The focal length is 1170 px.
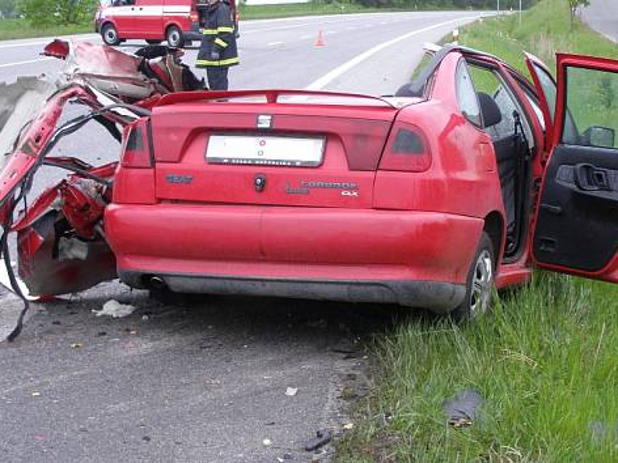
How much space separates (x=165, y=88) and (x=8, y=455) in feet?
10.3

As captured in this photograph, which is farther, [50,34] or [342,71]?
[50,34]

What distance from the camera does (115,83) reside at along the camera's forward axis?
621cm

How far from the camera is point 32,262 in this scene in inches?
225

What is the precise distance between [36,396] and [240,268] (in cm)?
103

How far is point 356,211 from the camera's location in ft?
16.0

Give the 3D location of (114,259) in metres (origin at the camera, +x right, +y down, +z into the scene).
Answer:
(-1.01, 0.15, 6.08)

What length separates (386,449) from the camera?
3.95 m

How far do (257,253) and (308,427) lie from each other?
3.22 feet

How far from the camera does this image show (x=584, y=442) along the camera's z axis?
3813mm

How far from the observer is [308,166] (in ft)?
16.3

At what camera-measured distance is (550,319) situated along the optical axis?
5.21m

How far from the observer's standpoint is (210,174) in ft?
16.6

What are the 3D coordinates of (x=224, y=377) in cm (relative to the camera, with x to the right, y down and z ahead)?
(-35, 60, 479)

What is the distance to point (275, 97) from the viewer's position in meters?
5.26

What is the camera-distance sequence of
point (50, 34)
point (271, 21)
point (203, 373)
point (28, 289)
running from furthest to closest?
point (271, 21) > point (50, 34) > point (28, 289) > point (203, 373)

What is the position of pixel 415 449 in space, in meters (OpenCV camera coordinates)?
(0.36, 0.73, 3.90)

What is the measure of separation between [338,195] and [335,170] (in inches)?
4.3

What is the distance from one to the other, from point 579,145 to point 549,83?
986mm

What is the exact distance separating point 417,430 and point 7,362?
189 centimetres

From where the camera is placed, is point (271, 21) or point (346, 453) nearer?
point (346, 453)

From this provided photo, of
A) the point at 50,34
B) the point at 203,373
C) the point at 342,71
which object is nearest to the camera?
the point at 203,373

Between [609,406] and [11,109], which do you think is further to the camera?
[11,109]
